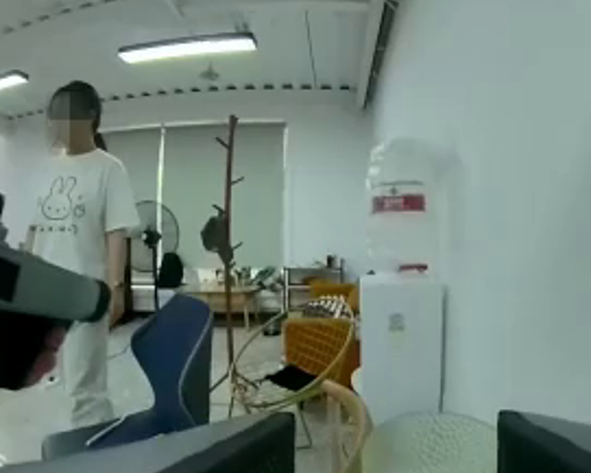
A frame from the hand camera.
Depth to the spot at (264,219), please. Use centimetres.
417.5 centimetres

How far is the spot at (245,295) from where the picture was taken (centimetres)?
388.4 centimetres

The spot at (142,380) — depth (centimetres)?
251.2 centimetres

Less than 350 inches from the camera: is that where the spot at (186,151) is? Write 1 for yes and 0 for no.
1

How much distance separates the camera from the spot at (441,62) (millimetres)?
1068 millimetres

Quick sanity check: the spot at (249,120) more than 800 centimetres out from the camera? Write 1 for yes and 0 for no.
0

